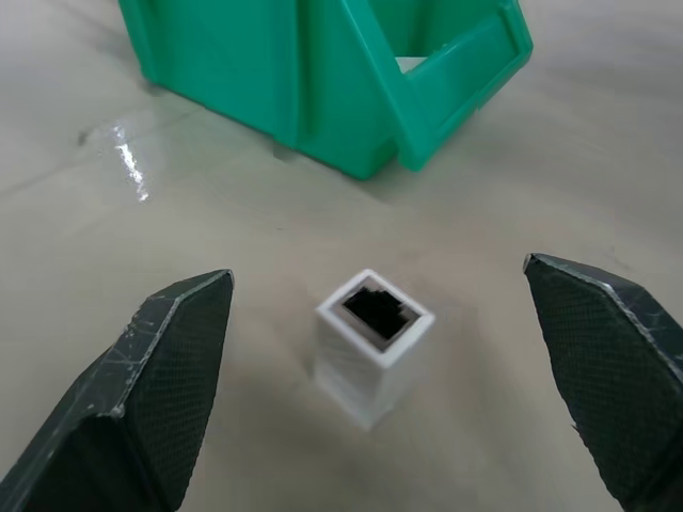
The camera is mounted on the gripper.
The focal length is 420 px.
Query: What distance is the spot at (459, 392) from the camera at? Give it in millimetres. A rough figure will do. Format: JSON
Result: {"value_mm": 108}
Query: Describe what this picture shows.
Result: Two dark gripper fingers are on either side of a small, hollow, square-topped object standing on a smooth pale surface, with a plastic bin behind it.
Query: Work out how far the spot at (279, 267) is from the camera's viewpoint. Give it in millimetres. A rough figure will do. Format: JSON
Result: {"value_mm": 137}
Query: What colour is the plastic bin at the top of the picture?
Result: The plastic bin is green.
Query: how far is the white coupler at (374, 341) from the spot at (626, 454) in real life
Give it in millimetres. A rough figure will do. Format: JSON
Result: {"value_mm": 47}
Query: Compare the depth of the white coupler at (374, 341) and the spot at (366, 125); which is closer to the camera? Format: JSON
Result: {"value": "white coupler at (374, 341)"}
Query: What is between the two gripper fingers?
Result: a small hollow square block
